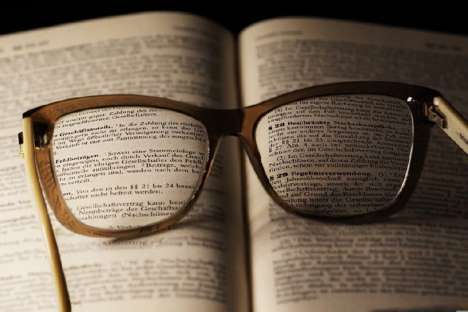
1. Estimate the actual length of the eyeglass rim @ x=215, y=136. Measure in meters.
0.137 m, roughly.
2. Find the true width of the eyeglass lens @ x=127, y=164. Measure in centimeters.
Approximately 5.1 cm.
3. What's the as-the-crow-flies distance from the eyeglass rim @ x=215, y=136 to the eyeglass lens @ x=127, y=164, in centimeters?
Estimated: 3.2 cm.
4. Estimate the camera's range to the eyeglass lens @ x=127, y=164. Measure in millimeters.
About 254 mm from the camera.
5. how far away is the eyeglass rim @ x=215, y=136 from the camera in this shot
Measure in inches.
Estimated at 10.3 in.
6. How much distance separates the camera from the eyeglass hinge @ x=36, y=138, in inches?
Close to 9.9 in.
